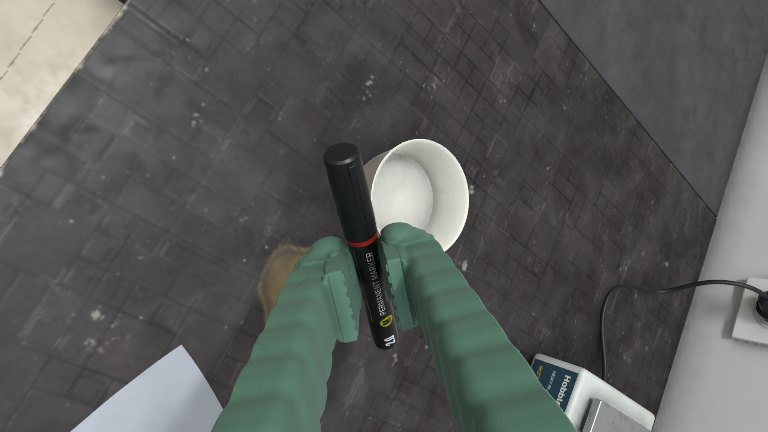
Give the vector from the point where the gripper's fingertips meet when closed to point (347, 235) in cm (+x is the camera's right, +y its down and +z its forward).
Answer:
(-1.0, -1.9, -1.6)

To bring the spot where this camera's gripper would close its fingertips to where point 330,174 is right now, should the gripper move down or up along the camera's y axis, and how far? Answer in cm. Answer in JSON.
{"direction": "up", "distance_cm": 4.5}

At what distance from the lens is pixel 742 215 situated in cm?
66.7

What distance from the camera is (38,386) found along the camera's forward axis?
0.274 m

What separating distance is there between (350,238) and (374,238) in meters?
0.012

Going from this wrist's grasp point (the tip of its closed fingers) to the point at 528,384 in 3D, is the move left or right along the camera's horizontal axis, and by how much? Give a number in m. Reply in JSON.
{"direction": "right", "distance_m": 0.038}

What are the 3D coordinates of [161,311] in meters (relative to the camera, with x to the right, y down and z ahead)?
(-0.144, 0.062, 0.307)

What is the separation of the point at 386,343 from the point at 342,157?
0.129 metres

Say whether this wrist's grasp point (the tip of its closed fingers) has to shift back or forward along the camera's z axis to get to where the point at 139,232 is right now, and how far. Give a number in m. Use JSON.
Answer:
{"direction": "forward", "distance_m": 0.067}

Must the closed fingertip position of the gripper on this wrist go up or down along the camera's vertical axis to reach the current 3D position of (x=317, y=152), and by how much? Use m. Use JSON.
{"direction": "up", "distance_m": 0.076}

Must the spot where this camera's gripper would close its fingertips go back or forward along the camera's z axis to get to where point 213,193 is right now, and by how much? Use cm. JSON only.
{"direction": "forward", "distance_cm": 9.0}

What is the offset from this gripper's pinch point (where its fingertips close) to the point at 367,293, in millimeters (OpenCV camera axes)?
(-1, 12, 11)

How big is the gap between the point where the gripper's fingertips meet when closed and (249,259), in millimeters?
136

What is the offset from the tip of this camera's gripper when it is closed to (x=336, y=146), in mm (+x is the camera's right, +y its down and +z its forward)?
(-13, -56, -36)

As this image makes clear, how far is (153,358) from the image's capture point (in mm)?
305

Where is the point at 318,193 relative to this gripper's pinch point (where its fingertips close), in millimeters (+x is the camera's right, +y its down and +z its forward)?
(-43, -45, 130)

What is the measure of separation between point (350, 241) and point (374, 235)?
0.011 metres

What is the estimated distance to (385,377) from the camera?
0.397 meters

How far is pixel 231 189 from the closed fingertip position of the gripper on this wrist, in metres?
0.145

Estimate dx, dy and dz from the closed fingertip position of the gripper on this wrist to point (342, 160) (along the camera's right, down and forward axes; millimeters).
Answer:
(-9, -50, -44)
